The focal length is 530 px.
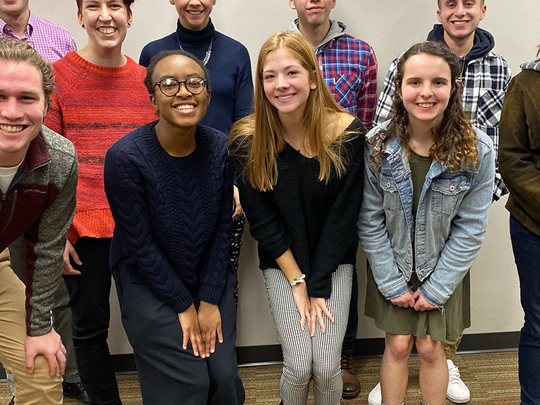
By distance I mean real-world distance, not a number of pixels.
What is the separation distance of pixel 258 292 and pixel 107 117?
1.25 meters

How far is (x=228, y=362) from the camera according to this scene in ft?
5.73

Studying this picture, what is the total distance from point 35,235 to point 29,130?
1.29ft

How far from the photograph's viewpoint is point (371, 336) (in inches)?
111

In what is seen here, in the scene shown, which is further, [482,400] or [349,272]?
[482,400]

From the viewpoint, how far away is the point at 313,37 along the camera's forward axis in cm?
232

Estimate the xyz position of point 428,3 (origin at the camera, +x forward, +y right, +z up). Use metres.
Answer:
(2.54, 0.77, 0.97)

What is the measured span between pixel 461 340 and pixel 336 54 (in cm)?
163

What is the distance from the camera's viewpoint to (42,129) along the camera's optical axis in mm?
1615

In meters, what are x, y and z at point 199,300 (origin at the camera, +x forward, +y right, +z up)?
(1.80, -0.24, -0.33)

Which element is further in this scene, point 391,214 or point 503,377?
point 503,377

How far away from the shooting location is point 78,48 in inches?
101

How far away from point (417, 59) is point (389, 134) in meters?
0.26

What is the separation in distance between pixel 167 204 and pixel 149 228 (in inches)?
3.8

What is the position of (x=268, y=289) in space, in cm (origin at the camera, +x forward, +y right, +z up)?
(189, 0, -31)

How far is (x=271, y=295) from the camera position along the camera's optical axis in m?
1.88

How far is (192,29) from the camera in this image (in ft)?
7.14

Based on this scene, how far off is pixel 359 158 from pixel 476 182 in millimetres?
396

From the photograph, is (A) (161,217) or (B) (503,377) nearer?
(A) (161,217)

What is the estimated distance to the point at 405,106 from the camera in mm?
1751

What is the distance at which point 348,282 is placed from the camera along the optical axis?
73.8 inches
